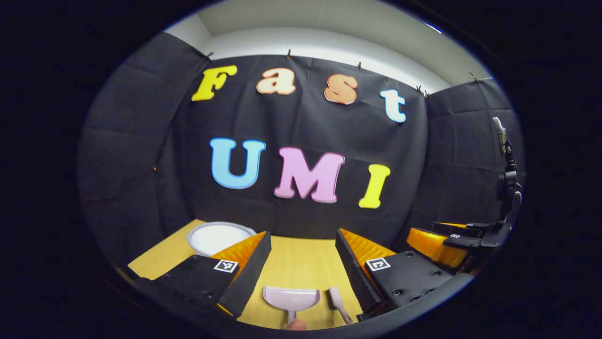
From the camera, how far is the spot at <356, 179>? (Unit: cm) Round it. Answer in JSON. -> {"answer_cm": 60}
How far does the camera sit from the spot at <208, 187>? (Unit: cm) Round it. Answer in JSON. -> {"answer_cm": 60}
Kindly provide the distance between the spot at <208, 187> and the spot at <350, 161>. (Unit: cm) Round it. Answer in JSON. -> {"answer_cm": 64}
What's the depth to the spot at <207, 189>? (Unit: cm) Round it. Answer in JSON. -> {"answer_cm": 60}
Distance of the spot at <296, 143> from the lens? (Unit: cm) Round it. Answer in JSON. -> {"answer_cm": 58}
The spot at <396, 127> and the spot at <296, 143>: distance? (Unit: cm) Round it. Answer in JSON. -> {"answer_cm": 47}
